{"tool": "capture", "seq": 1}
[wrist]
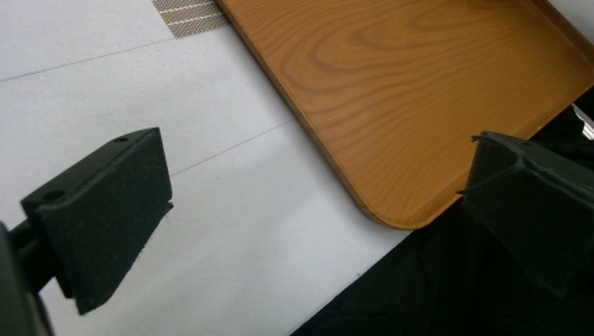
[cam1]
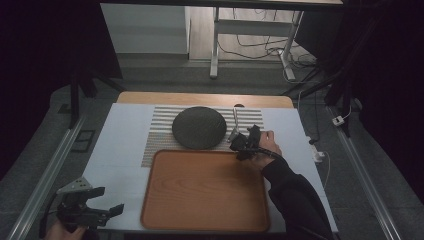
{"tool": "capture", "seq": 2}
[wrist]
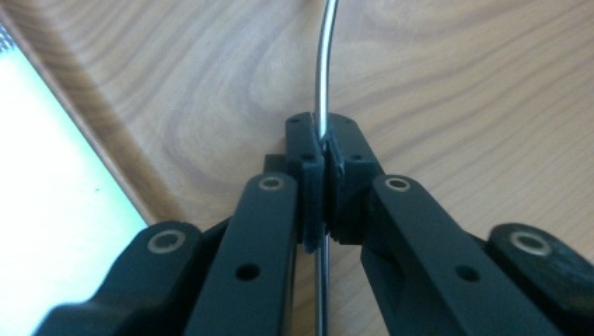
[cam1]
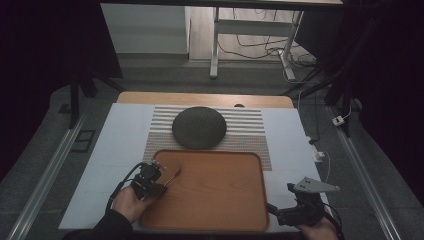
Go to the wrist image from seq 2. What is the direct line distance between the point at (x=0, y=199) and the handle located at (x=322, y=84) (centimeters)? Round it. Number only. 11
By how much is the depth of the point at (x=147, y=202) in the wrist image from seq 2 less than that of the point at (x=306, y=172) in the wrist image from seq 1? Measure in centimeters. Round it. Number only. 10
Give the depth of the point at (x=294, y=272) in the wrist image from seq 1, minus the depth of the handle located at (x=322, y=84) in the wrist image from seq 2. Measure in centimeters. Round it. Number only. 7
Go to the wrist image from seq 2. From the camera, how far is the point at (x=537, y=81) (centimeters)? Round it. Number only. 13
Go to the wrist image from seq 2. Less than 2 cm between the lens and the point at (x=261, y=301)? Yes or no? No.
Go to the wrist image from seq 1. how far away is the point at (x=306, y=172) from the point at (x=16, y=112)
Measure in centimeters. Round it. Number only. 16
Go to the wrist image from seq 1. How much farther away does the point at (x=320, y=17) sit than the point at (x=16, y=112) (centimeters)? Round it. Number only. 9
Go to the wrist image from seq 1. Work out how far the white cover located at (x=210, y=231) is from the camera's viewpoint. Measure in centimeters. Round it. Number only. 17
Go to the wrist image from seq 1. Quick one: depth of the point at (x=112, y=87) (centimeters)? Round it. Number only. 18
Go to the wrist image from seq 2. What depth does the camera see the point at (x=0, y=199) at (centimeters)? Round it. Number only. 10
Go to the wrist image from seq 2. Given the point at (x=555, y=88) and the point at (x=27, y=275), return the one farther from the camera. point at (x=555, y=88)
